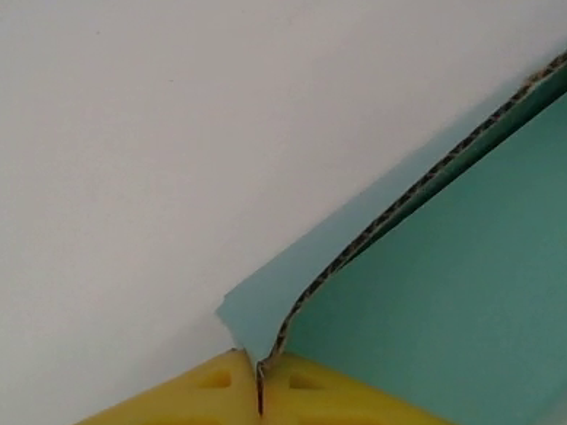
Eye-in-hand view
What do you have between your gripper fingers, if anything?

the edge of green cardboard

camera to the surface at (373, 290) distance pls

Approx. 217 mm

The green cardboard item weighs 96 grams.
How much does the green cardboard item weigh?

The green cardboard item weighs 96 grams.

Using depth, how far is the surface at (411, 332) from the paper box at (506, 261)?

Approx. 44 mm

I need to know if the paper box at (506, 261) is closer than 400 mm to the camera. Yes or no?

Yes

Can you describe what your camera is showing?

Two yellow gripper fingers are pinching the corrugated edge of a green cardboard object, possibly a box, against a plain whitish surface.

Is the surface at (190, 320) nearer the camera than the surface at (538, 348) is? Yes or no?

No

